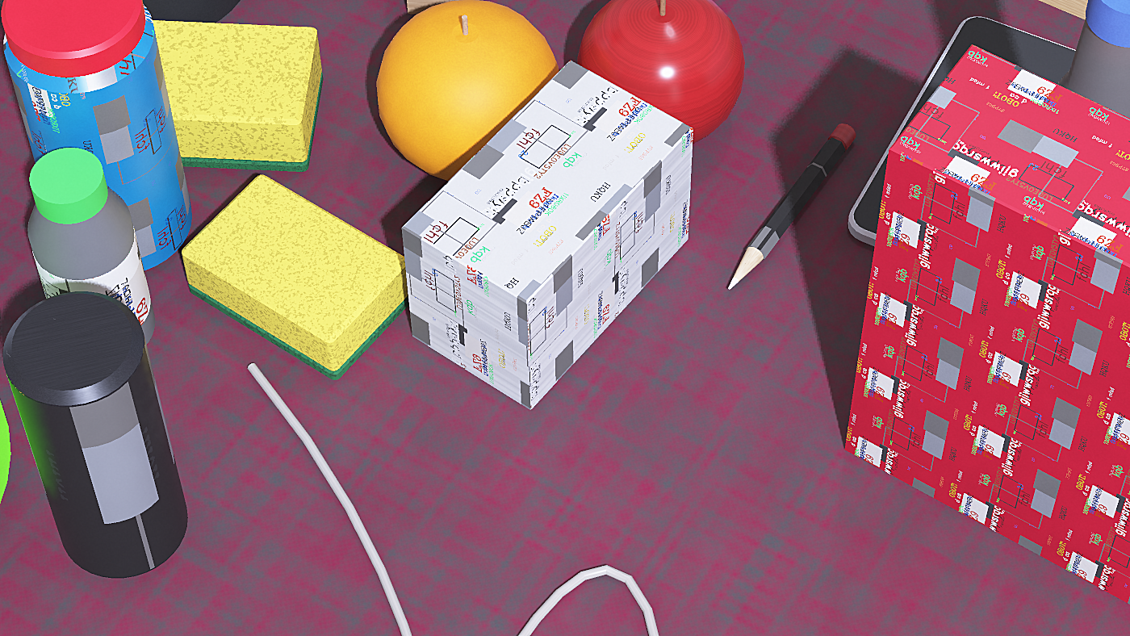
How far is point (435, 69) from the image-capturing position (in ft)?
3.607

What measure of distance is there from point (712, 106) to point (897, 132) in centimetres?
9.6

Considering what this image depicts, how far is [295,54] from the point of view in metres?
1.155

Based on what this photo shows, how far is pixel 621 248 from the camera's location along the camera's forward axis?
1.072 meters

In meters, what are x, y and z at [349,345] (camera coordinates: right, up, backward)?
(-0.093, -0.012, -1.082)

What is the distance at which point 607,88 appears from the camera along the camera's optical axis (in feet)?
3.557

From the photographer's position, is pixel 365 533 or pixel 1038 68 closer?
pixel 365 533

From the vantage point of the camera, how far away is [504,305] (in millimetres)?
1030

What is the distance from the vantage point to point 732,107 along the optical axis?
1.143m

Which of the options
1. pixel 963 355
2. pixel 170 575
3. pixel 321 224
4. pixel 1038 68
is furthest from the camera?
pixel 1038 68

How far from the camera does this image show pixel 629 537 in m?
1.041

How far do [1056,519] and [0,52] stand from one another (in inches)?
21.73

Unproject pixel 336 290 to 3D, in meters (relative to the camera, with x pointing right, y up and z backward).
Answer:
(-0.099, 0.012, -1.080)

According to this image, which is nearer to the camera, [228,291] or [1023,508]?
[1023,508]

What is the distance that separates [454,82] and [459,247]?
0.321 ft

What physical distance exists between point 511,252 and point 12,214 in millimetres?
259

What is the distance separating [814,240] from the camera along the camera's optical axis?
3.719ft
